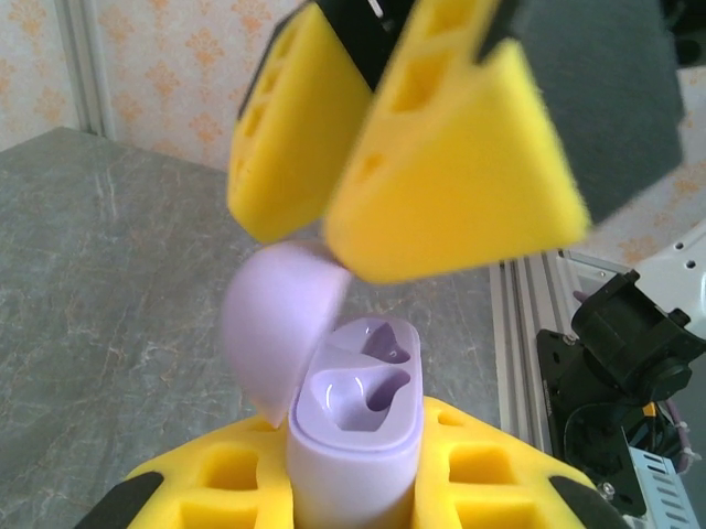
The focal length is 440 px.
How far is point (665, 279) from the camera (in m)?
0.329
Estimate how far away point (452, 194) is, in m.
0.065
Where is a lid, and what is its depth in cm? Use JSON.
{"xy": [285, 297], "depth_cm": 6.5}
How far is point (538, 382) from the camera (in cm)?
45.7
